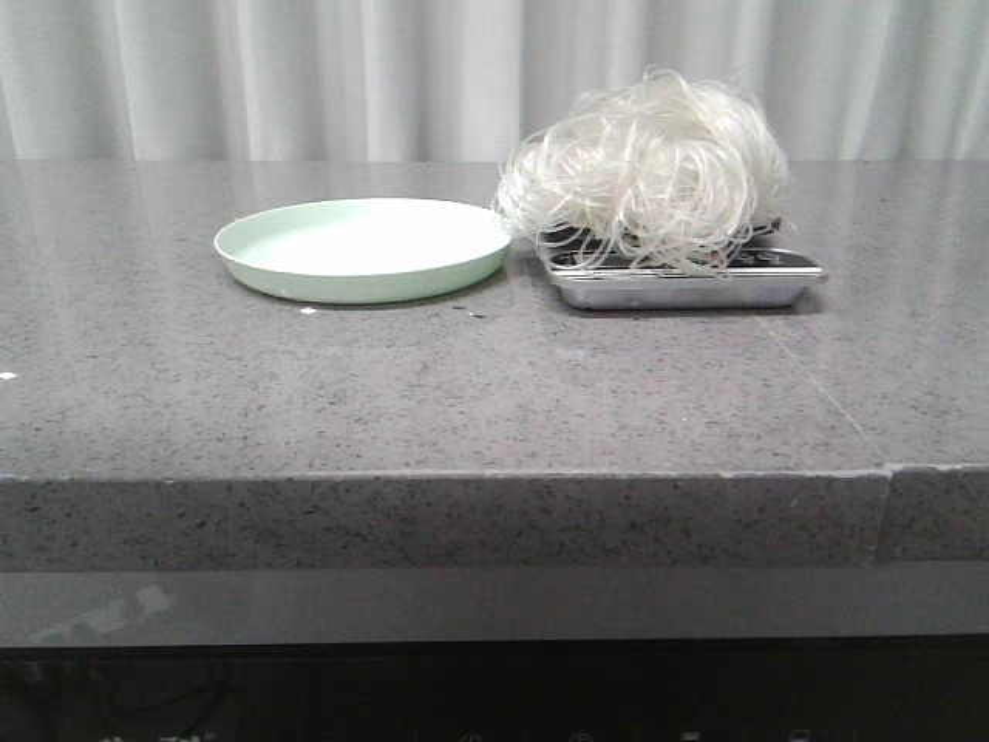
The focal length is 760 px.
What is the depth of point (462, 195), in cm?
89.1
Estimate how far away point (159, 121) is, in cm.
83.4
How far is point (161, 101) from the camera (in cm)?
82.9
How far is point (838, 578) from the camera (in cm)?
30.0
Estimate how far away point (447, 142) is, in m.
0.90
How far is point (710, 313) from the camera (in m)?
0.40
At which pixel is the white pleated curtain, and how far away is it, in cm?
(82, 81), 86.5 cm
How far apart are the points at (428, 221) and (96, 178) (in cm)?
55.0
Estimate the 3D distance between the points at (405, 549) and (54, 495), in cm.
12.1
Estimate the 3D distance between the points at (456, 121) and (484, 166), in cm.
6.6
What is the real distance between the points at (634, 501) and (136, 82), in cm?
78.4
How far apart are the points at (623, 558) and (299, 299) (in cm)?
22.4
